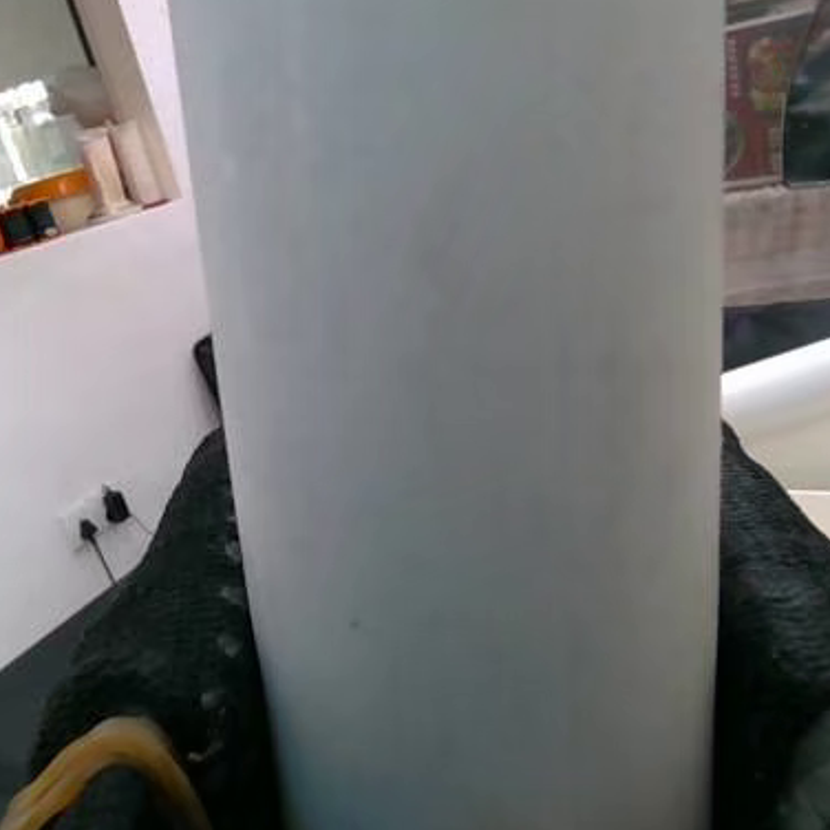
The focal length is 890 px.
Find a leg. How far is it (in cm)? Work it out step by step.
Position in the image: (453, 338)
Opposite edges: (226, 396), (718, 396)
Size in pixels = 718 - 226 = 492 px
True size ≈ 3.3 cm
Distance from the camera = focal length * true size / size in pixels = 890 * 3.3 / 492 = 6.0 cm
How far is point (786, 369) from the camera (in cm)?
39.6
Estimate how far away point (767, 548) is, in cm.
6.5
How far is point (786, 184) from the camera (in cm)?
93.9
